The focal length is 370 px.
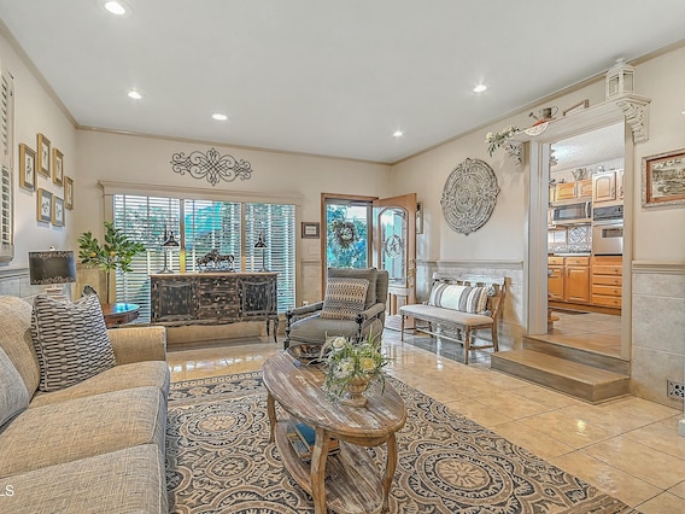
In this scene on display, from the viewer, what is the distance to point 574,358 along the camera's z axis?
11.4 ft

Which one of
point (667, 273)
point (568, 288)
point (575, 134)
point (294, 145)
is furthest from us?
point (568, 288)

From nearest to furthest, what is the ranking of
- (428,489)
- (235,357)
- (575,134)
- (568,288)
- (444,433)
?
(428,489)
(444,433)
(575,134)
(235,357)
(568,288)

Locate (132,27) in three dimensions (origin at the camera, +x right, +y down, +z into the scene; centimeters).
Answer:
(-141, -154, 244)

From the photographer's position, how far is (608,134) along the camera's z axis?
16.0 ft

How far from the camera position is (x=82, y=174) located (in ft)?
14.3

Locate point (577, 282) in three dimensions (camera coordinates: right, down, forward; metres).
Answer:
(4.10, 0.46, 6.49)

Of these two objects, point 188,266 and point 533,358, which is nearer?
point 533,358

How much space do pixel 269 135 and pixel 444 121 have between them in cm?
216

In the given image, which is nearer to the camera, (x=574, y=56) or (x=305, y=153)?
(x=574, y=56)

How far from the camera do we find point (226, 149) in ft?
16.6

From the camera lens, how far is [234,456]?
210cm

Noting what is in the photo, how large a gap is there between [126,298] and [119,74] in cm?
265

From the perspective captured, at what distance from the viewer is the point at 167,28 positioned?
246cm

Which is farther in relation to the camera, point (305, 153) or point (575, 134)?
point (305, 153)

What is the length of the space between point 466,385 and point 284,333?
2.87 meters

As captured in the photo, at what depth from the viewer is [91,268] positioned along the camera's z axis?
163 inches

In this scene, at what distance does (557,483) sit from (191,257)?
4480mm

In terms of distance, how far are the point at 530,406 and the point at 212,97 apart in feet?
12.7

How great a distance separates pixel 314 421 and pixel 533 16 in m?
2.76

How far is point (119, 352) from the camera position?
91.1 inches

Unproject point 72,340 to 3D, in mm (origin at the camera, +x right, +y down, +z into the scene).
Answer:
(-1434, 446, 1933)

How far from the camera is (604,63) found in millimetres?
3026
